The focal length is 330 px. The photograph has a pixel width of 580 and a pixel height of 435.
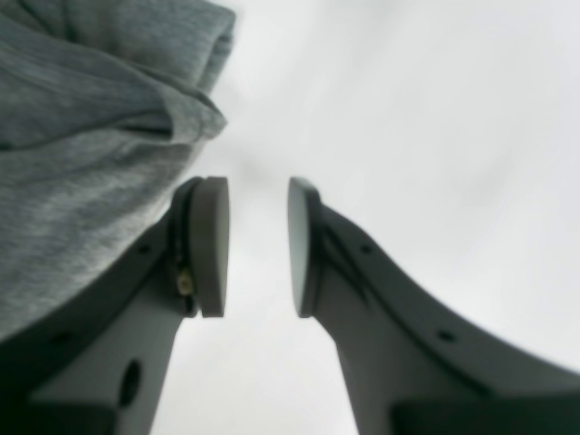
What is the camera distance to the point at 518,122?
22.8 cm

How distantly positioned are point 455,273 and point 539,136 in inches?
4.06

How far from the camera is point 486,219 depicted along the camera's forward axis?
0.226 m

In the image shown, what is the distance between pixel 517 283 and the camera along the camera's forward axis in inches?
8.98

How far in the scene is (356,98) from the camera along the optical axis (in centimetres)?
21.8

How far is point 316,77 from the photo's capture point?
215 mm

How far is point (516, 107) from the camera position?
228mm

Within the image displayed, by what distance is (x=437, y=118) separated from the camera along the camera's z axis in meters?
0.223

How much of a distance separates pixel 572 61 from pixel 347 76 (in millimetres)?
149

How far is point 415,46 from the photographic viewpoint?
0.728 ft

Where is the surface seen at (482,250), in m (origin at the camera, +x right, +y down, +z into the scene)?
(0.123, 0.021, 0.226)

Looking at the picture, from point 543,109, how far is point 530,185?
50mm

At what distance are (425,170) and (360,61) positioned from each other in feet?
0.266

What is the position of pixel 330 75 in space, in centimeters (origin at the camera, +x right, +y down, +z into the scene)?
(2.5, -9.1, 21.6)

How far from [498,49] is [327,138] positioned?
127 millimetres

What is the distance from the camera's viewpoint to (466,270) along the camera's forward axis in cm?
22.5

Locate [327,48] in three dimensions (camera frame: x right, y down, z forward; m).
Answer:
(0.024, -0.108, 0.215)

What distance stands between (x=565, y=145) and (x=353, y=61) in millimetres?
147
